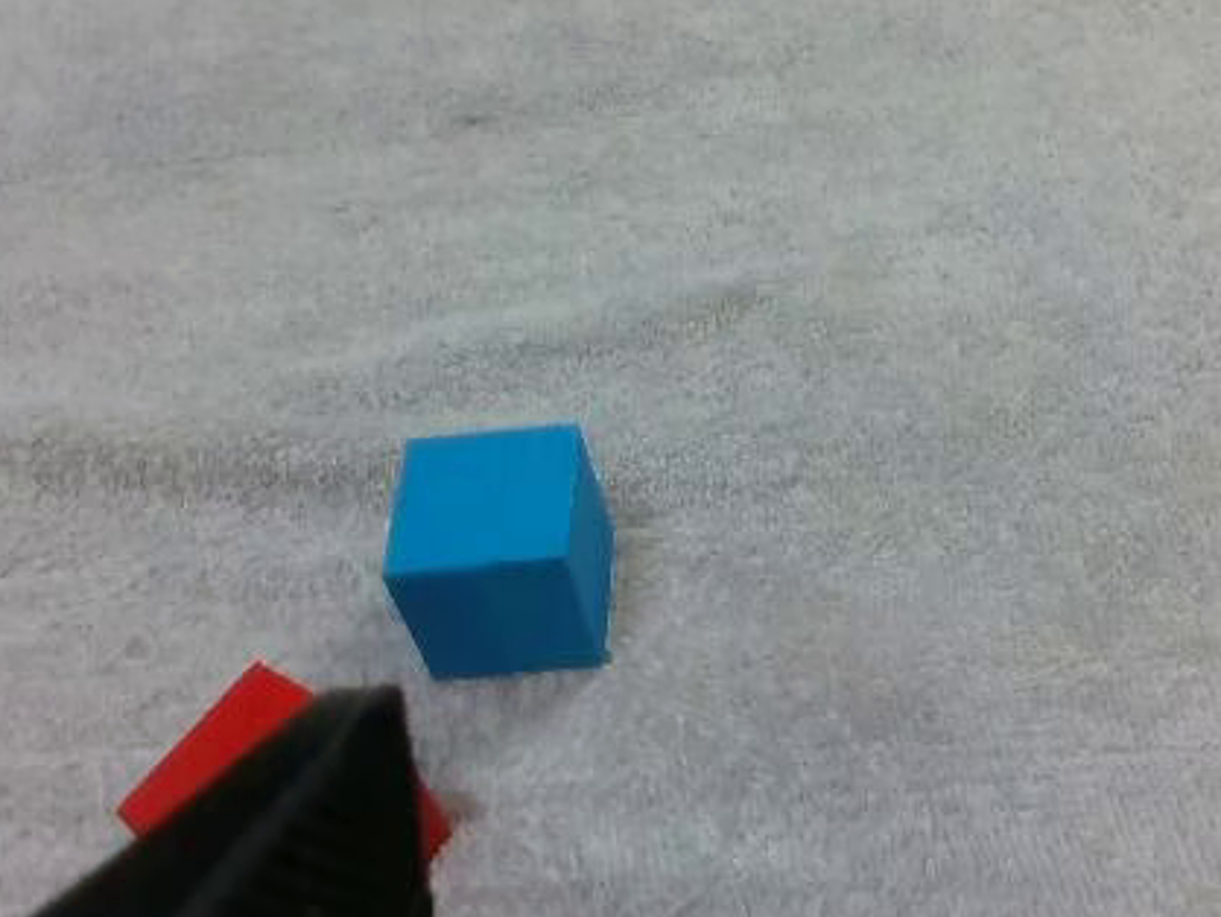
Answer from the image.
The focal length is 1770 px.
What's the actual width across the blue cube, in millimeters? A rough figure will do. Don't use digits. fifty-three millimetres
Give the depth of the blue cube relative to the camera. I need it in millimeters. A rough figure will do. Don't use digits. three hundred seventy-one millimetres
